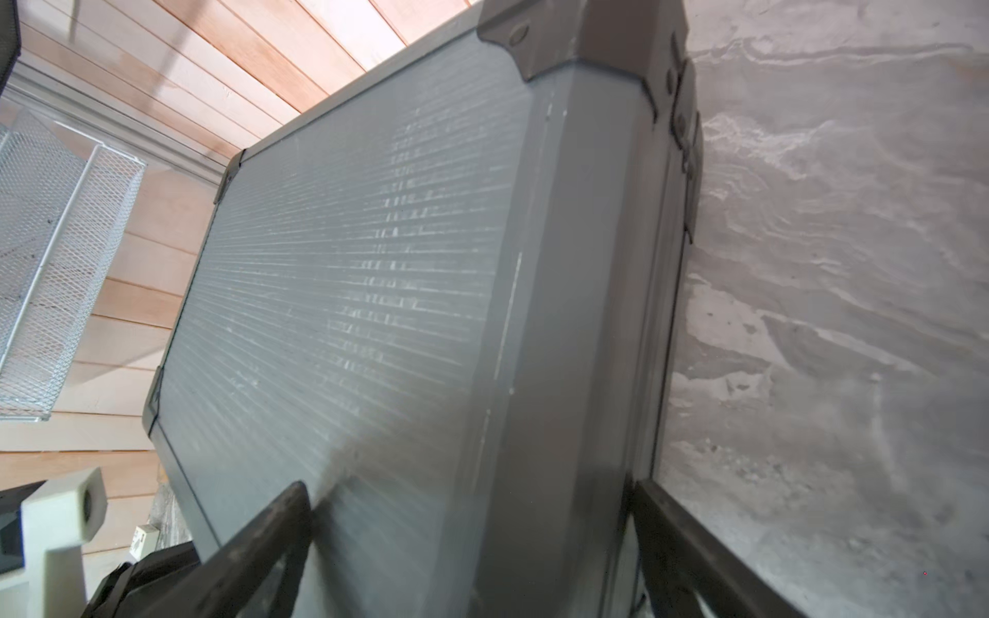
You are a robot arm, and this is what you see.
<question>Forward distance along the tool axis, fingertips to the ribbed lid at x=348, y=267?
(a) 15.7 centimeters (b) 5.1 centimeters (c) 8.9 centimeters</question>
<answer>b</answer>
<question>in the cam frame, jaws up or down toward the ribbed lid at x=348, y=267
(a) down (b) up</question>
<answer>b</answer>
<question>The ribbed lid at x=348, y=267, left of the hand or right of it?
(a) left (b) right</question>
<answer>a</answer>
